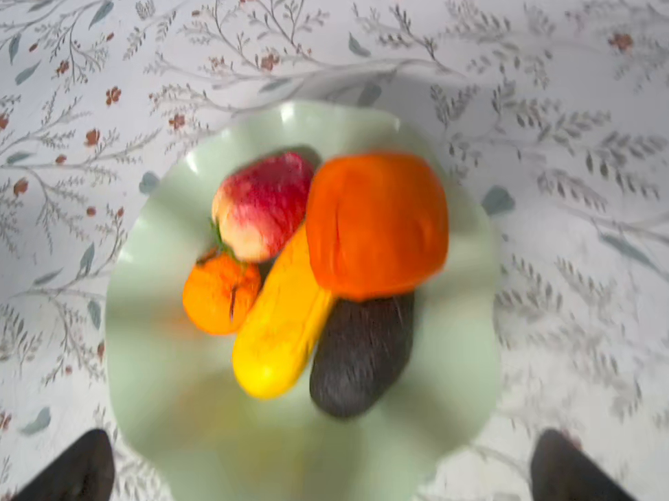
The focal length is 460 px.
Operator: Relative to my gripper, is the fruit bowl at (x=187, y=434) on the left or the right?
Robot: Left.
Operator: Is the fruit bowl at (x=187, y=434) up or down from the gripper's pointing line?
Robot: Down.
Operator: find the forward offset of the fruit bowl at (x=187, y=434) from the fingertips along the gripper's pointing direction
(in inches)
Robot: About 4.5 inches.
